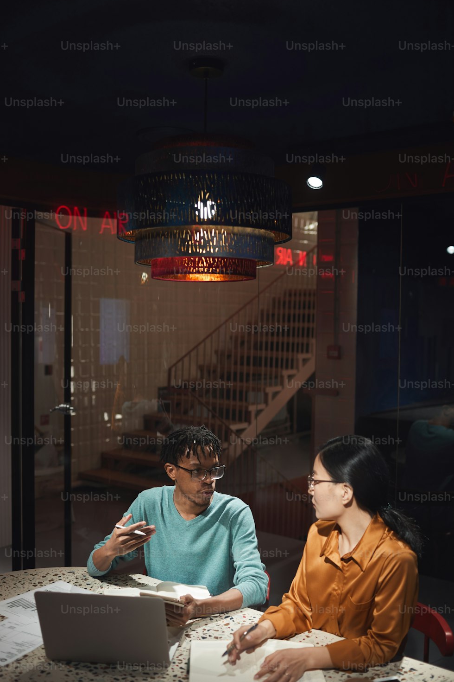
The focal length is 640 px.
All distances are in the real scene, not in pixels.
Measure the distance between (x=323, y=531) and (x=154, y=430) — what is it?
2.58 m

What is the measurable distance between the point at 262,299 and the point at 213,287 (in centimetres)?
36

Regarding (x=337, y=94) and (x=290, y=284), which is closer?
(x=337, y=94)

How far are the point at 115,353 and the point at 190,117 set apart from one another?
1.84 m

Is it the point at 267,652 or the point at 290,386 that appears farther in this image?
the point at 290,386

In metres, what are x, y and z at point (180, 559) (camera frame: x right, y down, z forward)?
(-0.18, 0.86, 2.50)

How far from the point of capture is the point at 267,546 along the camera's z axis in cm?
449

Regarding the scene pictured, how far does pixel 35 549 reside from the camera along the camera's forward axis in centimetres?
442

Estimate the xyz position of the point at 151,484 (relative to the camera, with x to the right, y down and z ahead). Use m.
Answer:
(-0.54, 1.03, 4.59)

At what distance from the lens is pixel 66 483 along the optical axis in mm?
4474

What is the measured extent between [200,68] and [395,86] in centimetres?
85

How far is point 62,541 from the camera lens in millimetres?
4474

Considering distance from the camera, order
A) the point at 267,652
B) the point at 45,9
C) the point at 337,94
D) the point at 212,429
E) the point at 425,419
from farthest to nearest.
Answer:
the point at 212,429 → the point at 425,419 → the point at 337,94 → the point at 45,9 → the point at 267,652

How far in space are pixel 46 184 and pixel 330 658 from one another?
3.54m

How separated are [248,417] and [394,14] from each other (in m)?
2.91

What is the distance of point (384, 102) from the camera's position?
117 inches

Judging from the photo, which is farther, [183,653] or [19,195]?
[19,195]

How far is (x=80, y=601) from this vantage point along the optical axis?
1696mm

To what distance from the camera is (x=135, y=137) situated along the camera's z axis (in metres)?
3.66

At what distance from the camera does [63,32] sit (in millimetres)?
2348

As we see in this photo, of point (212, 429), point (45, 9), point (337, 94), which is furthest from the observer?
point (212, 429)

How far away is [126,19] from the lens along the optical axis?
2.24m

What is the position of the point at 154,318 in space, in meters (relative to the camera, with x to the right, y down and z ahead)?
(-0.52, -0.16, 4.54)
